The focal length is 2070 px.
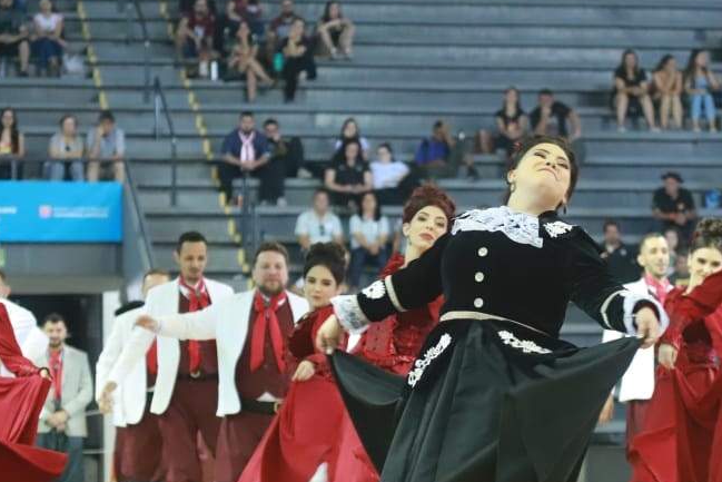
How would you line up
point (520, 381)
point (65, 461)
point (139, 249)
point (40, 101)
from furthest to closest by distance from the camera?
point (40, 101) > point (139, 249) > point (65, 461) > point (520, 381)

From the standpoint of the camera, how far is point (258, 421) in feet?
33.9

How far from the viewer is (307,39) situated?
22201mm

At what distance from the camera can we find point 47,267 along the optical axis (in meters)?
18.2

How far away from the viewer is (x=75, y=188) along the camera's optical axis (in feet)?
59.9

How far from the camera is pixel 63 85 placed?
69.3 feet

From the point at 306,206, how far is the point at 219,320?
9.51 m

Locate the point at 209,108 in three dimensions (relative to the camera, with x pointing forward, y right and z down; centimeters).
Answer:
(2121, -153, -134)

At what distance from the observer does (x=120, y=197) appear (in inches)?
721

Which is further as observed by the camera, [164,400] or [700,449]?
[164,400]

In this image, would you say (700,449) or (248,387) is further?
(248,387)

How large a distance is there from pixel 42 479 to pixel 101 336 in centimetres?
1433

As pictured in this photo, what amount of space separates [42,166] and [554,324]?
548 inches

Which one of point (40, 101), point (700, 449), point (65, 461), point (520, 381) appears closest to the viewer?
point (520, 381)

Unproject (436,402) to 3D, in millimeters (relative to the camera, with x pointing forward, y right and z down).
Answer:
(5591, 204, 436)

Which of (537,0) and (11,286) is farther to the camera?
(537,0)

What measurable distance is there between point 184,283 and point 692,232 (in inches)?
360

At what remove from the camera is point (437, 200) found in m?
7.33

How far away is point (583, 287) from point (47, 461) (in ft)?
5.85

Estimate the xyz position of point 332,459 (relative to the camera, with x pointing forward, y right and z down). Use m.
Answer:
(8.49, -0.12, 0.89)

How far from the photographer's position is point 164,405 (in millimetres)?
11141

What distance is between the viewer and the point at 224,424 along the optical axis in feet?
34.1

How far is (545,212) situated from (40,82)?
51.7ft
